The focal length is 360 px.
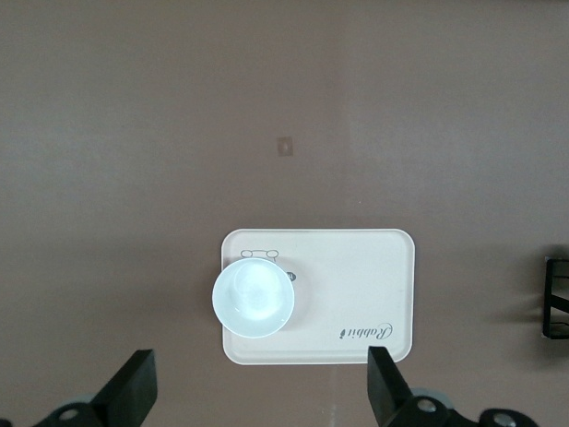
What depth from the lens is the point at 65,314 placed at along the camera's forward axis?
57.1 cm

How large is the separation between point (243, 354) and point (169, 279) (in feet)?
0.561

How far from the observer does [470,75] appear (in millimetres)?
557

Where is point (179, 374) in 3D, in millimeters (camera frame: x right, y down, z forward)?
(-172, 264, 578)

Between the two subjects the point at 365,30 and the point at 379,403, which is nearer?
the point at 379,403

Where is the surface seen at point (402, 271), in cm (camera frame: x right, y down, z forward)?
(19.0, 9.3, 57.1)

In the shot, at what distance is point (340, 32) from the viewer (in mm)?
552

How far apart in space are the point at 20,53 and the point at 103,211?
0.270 metres

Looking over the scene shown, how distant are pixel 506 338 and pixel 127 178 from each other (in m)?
0.667

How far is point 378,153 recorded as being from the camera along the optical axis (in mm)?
563

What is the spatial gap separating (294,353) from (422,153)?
1.250ft

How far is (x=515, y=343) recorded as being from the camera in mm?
582

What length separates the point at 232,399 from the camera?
581mm

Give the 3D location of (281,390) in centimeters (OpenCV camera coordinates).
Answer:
(-0.5, 29.2, 58.2)

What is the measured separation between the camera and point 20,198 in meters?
0.560

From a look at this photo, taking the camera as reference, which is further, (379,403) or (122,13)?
(122,13)

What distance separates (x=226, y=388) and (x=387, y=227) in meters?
0.373

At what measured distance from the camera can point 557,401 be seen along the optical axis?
1.928 ft

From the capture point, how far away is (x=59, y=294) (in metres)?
0.569

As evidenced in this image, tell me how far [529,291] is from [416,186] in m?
0.259
